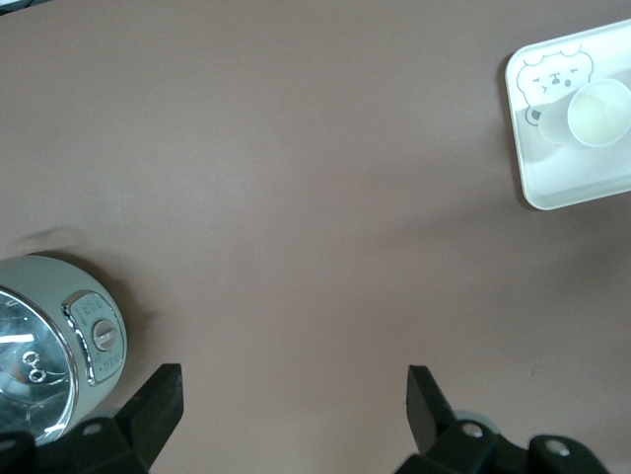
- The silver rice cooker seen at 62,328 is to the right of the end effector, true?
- Nope.
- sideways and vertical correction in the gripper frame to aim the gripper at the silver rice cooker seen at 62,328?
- Left: 29.2 centimeters, down: 6.5 centimeters.
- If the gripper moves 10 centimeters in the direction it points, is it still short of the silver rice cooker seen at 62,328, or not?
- Yep.
